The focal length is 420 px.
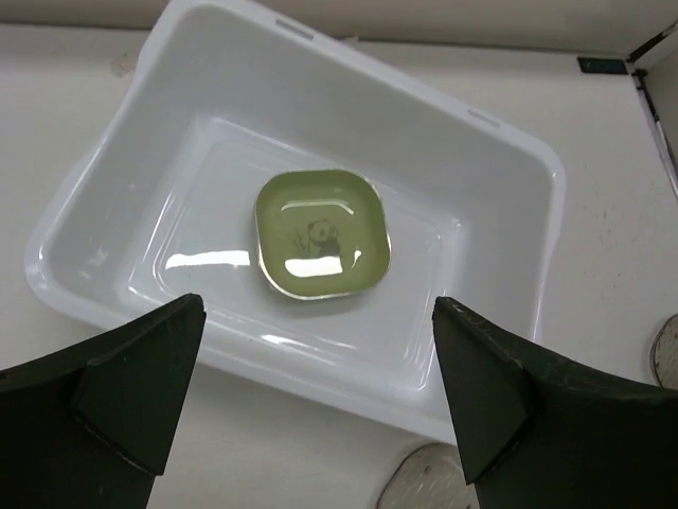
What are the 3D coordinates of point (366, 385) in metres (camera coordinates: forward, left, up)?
(0.468, -0.040, -0.143)

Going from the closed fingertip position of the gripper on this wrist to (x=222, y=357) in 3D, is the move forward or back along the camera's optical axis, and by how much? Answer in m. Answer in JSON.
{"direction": "forward", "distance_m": 0.154}

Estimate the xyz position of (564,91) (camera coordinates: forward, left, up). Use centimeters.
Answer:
(67.7, -38.4, 27.4)

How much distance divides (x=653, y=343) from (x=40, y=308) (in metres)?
0.778

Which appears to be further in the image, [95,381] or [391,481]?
[391,481]

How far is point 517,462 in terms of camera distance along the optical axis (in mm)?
80

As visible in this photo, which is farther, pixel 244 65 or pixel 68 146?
pixel 68 146

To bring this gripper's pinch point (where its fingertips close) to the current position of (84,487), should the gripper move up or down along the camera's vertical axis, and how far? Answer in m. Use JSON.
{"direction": "down", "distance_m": 0.029}

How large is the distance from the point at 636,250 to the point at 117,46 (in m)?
0.777

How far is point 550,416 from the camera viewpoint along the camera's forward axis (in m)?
0.068

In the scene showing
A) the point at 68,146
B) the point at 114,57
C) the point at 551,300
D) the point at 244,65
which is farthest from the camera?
the point at 551,300

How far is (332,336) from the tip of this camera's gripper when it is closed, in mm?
331

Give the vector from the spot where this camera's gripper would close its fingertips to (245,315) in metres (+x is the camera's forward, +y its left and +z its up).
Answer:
(0.304, 0.088, -0.045)

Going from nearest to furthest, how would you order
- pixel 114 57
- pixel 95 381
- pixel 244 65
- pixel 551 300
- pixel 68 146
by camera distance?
1. pixel 95 381
2. pixel 244 65
3. pixel 68 146
4. pixel 114 57
5. pixel 551 300

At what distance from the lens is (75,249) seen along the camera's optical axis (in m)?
0.325

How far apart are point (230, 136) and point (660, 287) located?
66.2cm

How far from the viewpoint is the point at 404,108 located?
424 mm

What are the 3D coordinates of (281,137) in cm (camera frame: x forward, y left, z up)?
(50.9, 6.1, 14.8)

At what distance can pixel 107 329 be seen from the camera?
0.289m

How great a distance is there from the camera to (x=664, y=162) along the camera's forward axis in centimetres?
69.9

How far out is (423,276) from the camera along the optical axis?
0.521 metres

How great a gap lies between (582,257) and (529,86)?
0.283 m

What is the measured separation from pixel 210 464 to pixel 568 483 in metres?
0.413

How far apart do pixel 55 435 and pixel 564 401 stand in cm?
8.5

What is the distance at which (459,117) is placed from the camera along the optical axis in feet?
1.364

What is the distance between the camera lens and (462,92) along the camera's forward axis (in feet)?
2.027
